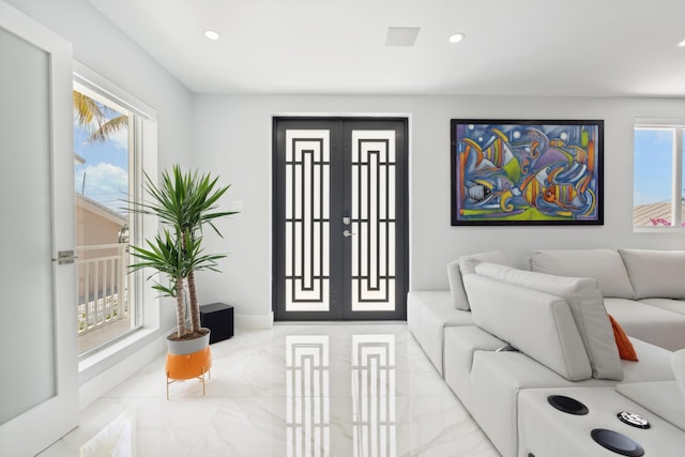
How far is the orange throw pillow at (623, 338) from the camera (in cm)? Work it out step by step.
Edge pixels: (611, 315), (627, 361)
True size ≈ 25.8 cm
Size in the image = √((627 − 611)² + (361 − 315)²) = 49 px
Focal length ≈ 300 px
Distance from the camera = focal length × true size / size in the image = 300 × 25.8 / 49 = 158.0 cm
